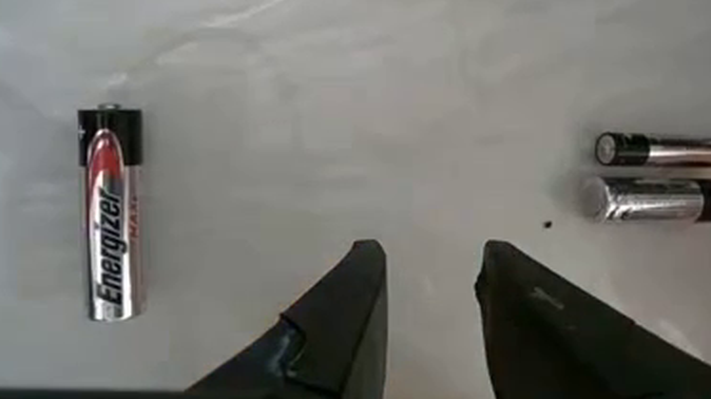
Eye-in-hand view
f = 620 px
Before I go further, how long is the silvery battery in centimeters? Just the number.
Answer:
5
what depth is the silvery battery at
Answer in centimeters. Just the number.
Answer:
15
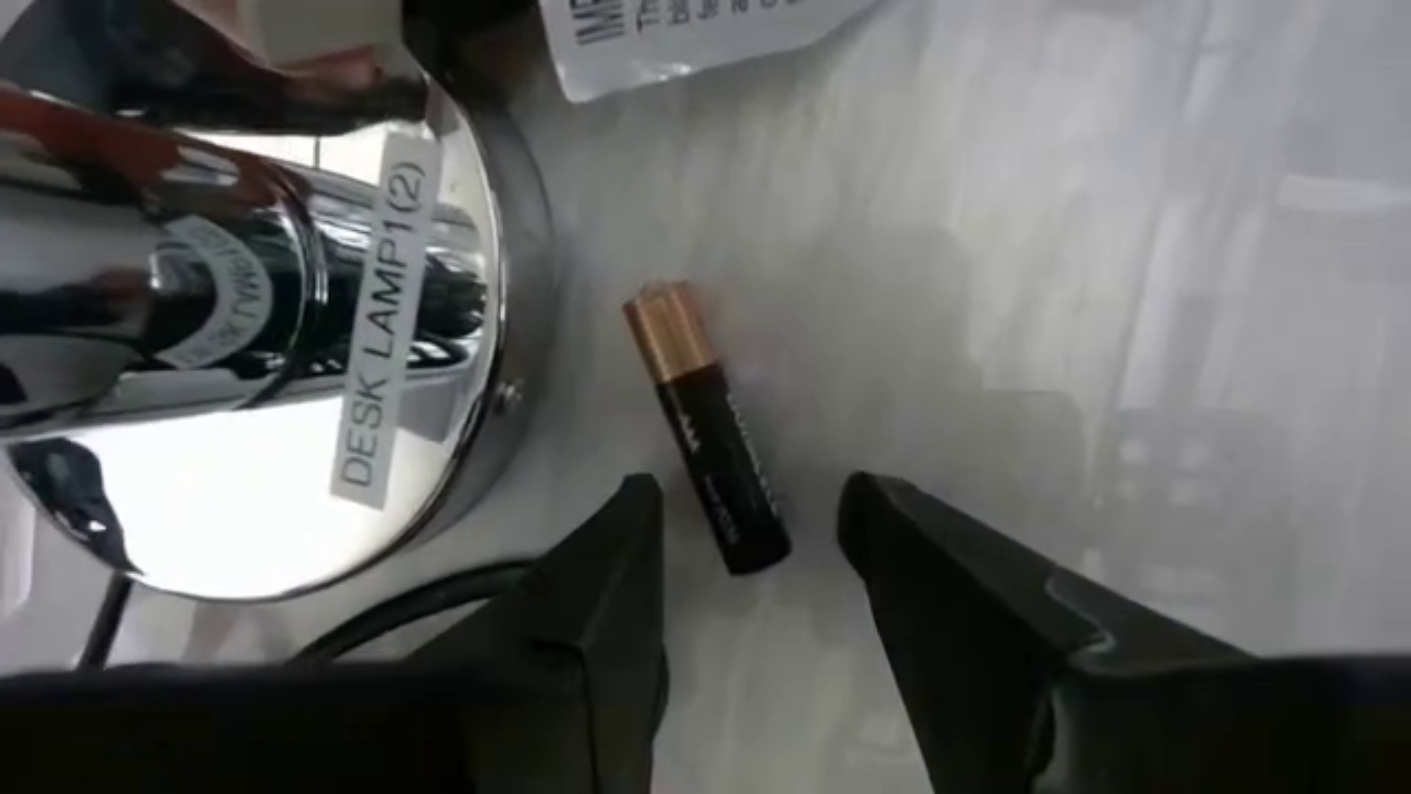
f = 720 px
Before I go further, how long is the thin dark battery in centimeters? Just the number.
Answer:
4
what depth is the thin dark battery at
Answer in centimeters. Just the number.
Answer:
11
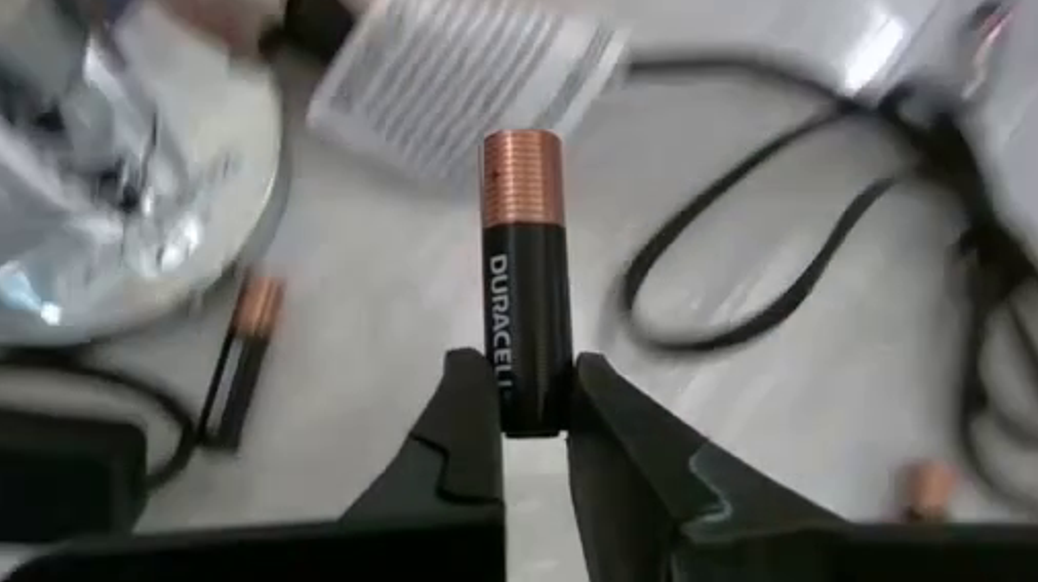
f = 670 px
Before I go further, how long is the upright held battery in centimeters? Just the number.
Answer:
5
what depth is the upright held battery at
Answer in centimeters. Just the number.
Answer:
10
